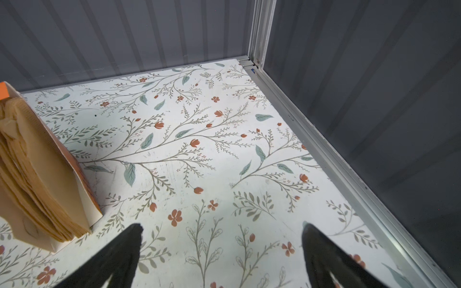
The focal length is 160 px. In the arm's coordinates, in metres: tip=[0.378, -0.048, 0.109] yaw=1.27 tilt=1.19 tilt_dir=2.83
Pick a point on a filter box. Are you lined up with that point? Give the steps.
Filter box: at (37, 174)
Where the gripper would land if lowered straight down: (219, 259)
Error right in the picture ≈ -0.157 m
Error up in the picture ≈ 0.048 m
Picture right, in the arm's axes = (cos(yaw), sin(yaw)) = (cos(1.27), sin(1.27)) = (0.296, 0.955)
Picture up, in the arm's axes = (-sin(yaw), cos(yaw)) = (-0.955, 0.296)
Move = error right × picture right + error up × picture up = -0.157 × (0.296, 0.955) + 0.048 × (-0.955, 0.296) = (-0.092, -0.136) m
Target = tip + move = (0.378, -0.048) + (-0.092, -0.136) = (0.286, -0.184) m
Distance to move = √((-0.092)² + (-0.136)²) = 0.164 m
Lined up (within 0.02 m)? 0.164 ≥ 0.02, so no
